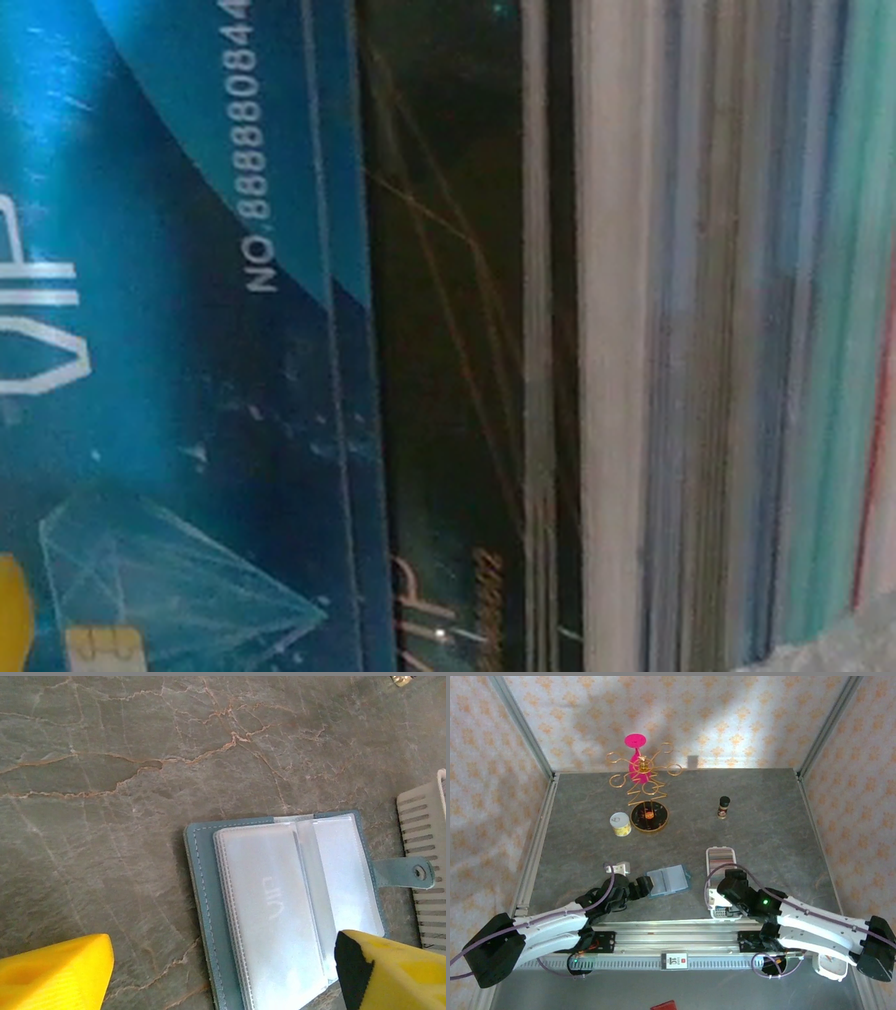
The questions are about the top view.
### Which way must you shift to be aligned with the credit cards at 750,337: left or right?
Right for the credit cards at 750,337.

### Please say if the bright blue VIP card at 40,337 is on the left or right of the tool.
Confirmed: left.

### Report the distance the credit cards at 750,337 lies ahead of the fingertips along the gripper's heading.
About 23mm, forward only.

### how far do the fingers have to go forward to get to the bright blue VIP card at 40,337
Something like 12mm.

